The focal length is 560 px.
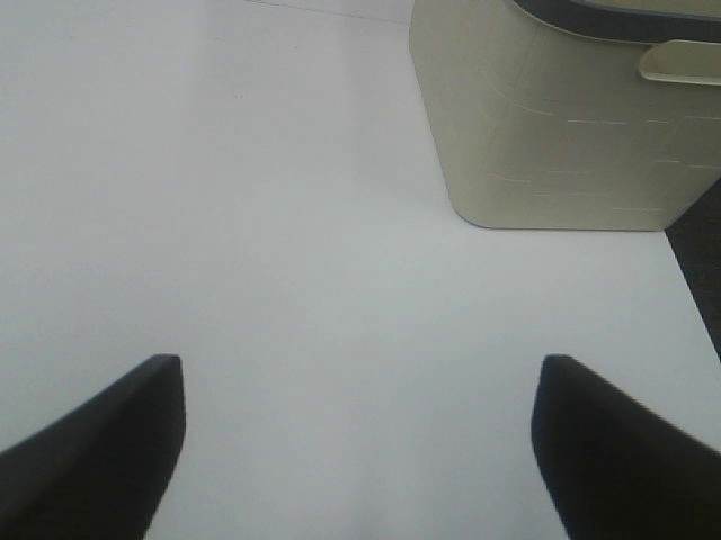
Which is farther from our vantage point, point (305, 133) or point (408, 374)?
point (305, 133)

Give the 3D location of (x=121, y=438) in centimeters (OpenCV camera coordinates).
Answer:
(-3.8, 3.0, 9.0)

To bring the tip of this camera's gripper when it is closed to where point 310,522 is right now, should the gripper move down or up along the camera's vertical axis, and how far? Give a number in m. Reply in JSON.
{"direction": "down", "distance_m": 0.127}

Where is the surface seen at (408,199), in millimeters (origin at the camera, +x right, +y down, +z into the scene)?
(43, -46, 506)

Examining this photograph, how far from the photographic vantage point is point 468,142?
453 millimetres

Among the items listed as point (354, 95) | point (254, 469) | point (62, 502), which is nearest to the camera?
point (62, 502)

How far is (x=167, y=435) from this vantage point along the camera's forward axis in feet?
0.356

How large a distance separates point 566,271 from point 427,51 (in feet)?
0.846

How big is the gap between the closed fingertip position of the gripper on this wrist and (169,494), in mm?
261

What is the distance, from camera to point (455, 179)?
0.491m

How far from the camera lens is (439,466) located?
14.17 inches

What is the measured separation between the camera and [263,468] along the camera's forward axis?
34.5 cm

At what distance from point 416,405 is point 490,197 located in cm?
18.4

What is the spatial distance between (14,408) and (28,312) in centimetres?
7.0

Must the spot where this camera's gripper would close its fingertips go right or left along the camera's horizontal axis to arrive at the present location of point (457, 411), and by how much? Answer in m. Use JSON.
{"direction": "right", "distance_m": 0.066}

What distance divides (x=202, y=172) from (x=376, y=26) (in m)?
0.316

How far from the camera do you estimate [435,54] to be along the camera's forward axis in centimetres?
53.7

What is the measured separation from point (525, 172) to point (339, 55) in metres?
0.290

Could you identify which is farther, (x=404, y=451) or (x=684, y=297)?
(x=684, y=297)

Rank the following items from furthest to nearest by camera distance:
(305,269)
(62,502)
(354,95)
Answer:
(354,95)
(305,269)
(62,502)

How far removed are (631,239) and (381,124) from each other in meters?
0.258

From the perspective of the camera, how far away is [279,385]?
14.93 inches

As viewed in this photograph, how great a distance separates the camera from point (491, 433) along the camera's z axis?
0.378 metres

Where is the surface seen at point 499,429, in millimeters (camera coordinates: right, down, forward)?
(93, 120, 381)

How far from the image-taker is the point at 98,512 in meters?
0.083

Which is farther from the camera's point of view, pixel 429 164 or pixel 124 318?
pixel 429 164

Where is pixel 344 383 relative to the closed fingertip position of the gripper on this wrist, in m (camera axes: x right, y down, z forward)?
(-0.012, 0.060, 0.266)
